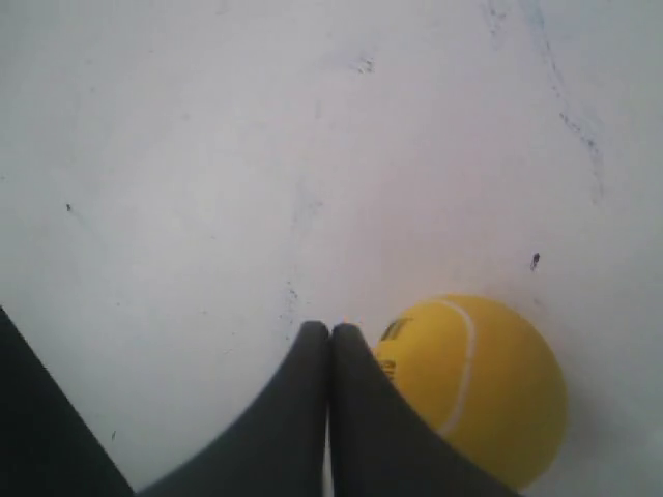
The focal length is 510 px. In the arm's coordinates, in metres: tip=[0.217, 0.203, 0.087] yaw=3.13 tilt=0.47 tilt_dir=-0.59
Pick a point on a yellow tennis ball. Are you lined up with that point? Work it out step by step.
Yellow tennis ball: pixel (468, 362)
Going straight down, the gripper lands at: (404, 294)
Gap right in the picture: about 0.029 m
Gap up in the picture: about -0.006 m
Picture right, in the arm's axes = (cos(yaw), sin(yaw)) = (cos(3.13), sin(3.13)) = (-1.000, 0.012)
Picture up, in the arm's axes = (-sin(yaw), cos(yaw)) = (-0.012, -1.000)
Move = gap right * picture right + gap up * picture up = 0.029 * (-1.000, 0.012) + (-0.006) * (-0.012, -1.000) = (-0.029, 0.006) m
Goal = tip + move = (0.217, 0.203) + (-0.029, 0.006) = (0.188, 0.209) m
Distance to move = sqrt((-0.029)^2 + 0.006^2) = 0.030 m
Lined up (within 0.02 m)? 0.030 >= 0.02, so no
